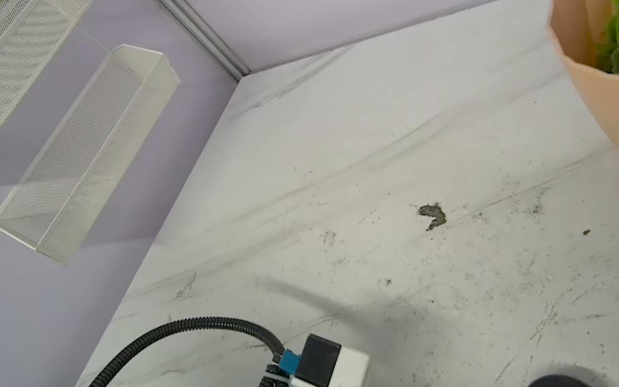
Taking the spot at pixel (432, 149) as the reference, the spot at pixel (94, 242) is farther away by 265 mm.
The nearer to the camera, of the spot at pixel (373, 96) and the spot at pixel (125, 55), is the spot at pixel (373, 96).
From where the picture was taken, the spot at pixel (431, 227) is about 418 mm away.
The spot at pixel (456, 82) sits 493 mm from the camera.
